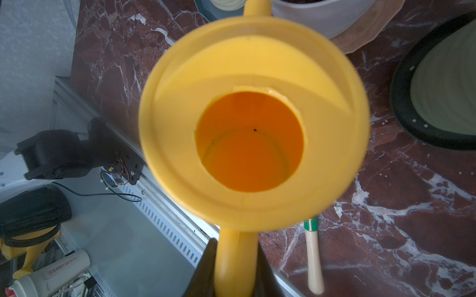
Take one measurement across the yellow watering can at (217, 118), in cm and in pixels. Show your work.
True size ≈ 8.6 cm
Opposite edges: (156, 63), (321, 211)
Size in the image = √((321 - 156)² + (211 - 63)²) = 222 px
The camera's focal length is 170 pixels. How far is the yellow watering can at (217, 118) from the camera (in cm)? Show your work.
Distance = focal length × true size / size in the image = 170 × 8.6 / 222 = 6.6 cm
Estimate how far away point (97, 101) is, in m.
0.443
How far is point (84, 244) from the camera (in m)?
0.569
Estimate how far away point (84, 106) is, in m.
0.467
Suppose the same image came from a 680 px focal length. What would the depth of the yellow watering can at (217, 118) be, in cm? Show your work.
Distance = focal length × true size / size in the image = 680 × 8.6 / 222 = 26.3 cm
